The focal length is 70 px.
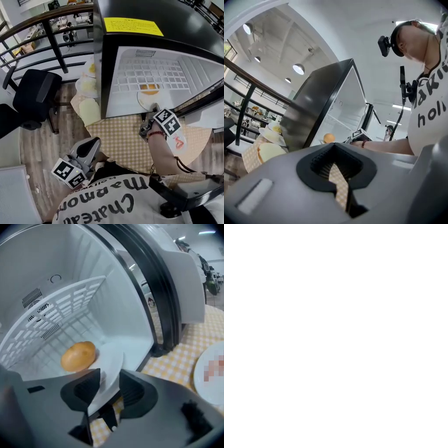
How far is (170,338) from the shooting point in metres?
0.114

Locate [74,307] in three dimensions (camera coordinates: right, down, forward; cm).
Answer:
(-10.8, -8.3, 16.6)

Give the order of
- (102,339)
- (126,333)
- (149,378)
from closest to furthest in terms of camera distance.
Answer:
(149,378) → (126,333) → (102,339)

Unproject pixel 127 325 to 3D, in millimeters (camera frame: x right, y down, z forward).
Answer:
(38, -26, 163)

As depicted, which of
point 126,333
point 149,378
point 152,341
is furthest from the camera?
point 126,333

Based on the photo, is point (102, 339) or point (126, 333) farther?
point (102, 339)

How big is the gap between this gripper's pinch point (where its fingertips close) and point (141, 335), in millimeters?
106

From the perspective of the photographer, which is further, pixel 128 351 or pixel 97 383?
pixel 128 351

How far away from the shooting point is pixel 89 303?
0.212 metres

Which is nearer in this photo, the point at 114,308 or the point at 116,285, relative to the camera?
the point at 116,285

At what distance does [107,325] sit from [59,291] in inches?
6.73

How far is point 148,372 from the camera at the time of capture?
13.9 cm

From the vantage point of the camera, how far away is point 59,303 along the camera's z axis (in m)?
0.090

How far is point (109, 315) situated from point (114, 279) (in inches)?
3.69

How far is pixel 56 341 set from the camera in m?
0.205

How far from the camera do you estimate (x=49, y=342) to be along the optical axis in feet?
0.631

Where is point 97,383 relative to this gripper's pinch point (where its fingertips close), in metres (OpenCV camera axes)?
(-0.013, 0.029, -0.009)

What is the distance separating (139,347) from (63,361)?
7.21 inches

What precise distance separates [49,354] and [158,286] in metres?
0.364

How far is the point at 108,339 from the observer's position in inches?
10.46

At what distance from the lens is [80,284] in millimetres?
81

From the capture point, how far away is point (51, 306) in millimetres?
80

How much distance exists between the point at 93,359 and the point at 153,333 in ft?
0.504

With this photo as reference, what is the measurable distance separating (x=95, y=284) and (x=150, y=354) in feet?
0.668

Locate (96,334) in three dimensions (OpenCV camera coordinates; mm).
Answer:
(-70, -7, 284)

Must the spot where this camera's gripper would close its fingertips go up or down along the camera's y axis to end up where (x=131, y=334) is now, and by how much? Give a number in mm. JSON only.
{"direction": "up", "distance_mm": 56}

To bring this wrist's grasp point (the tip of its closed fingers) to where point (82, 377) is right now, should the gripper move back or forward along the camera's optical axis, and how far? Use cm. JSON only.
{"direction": "back", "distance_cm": 3.7}
